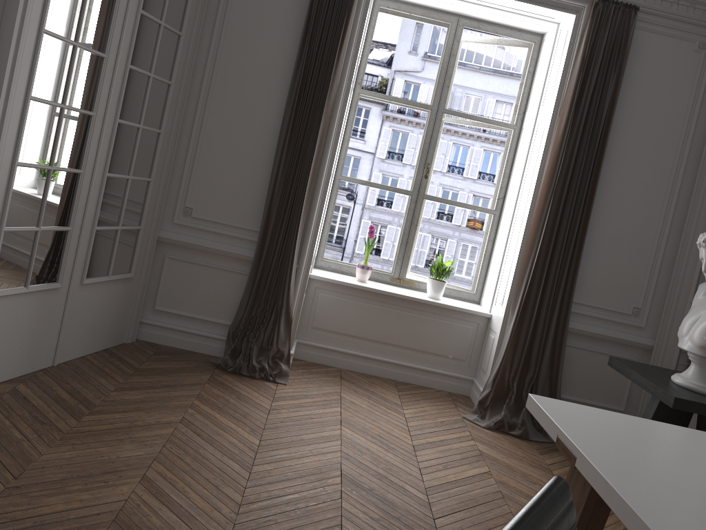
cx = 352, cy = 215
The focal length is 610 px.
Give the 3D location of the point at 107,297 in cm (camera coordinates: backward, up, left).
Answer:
(-398, -53, 160)

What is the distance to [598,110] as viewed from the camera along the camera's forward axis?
4.37m

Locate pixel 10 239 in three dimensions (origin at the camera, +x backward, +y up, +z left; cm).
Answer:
(-309, -12, 173)

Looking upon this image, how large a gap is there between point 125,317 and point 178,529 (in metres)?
2.16

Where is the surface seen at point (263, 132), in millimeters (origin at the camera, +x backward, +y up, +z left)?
(-4420, 599, 653)

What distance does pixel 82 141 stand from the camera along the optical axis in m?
3.43

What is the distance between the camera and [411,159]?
26.2 ft

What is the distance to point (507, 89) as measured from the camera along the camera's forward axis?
25.9ft

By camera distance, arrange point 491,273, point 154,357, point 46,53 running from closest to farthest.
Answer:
point 46,53, point 154,357, point 491,273

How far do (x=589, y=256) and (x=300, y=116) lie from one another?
2358 millimetres

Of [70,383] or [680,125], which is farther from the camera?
[680,125]

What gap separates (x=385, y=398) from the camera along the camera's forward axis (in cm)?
438

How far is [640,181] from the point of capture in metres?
4.50

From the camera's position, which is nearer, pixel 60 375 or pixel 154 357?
pixel 60 375

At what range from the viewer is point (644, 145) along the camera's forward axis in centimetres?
449

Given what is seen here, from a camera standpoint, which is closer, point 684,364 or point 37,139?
point 37,139

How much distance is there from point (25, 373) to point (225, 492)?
151cm

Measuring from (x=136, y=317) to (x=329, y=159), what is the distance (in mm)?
1779

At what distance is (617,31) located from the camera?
436 cm

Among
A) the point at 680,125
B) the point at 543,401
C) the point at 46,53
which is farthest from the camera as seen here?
the point at 680,125

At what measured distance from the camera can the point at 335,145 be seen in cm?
443

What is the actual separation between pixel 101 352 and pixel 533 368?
2975 mm

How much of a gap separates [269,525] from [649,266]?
337 centimetres
